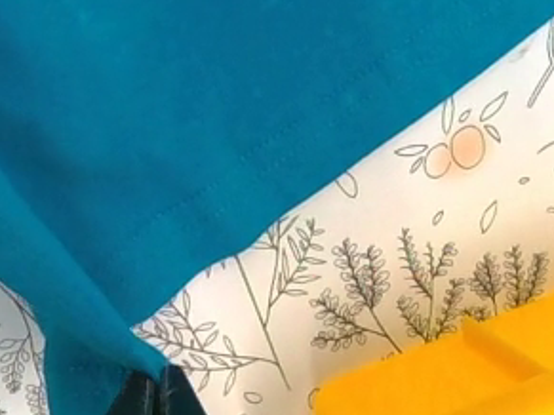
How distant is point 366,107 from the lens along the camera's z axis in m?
0.209

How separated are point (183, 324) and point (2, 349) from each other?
5.1 cm

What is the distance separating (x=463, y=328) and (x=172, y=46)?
0.121 metres

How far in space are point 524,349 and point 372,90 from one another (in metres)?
0.084

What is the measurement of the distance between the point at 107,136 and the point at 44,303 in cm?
5.2

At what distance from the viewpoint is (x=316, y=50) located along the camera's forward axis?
0.200 metres

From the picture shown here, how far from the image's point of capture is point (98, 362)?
16.3 centimetres

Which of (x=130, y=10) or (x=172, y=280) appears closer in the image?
(x=130, y=10)

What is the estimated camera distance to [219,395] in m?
0.221

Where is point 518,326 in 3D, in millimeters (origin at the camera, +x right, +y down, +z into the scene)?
(71, 36, 234)

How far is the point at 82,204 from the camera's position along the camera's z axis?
0.186 meters

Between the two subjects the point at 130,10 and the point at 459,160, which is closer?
the point at 130,10

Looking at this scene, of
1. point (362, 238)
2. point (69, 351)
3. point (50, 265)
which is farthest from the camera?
point (362, 238)

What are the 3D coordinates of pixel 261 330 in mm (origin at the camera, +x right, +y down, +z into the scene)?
(-5, 36, 220)

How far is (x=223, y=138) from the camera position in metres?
0.196

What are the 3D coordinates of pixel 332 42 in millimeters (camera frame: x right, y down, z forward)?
(13, -42, 201)

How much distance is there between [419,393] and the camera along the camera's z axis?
0.211 metres

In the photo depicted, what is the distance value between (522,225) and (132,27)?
0.136m

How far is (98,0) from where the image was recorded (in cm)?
17.5

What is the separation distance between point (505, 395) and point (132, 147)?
111 millimetres

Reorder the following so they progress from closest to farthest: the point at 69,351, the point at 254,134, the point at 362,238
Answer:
the point at 69,351 → the point at 254,134 → the point at 362,238

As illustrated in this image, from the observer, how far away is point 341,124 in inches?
8.18

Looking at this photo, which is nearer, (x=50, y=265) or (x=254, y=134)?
(x=50, y=265)
